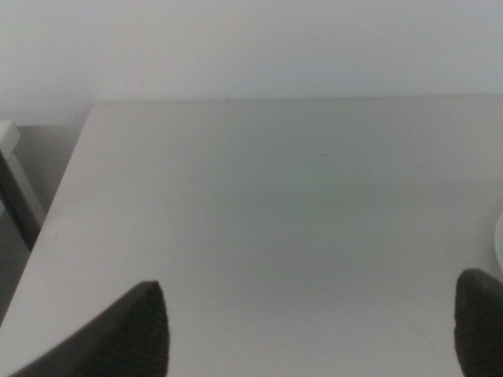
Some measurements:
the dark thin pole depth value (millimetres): 448
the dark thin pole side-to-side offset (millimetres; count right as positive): -260
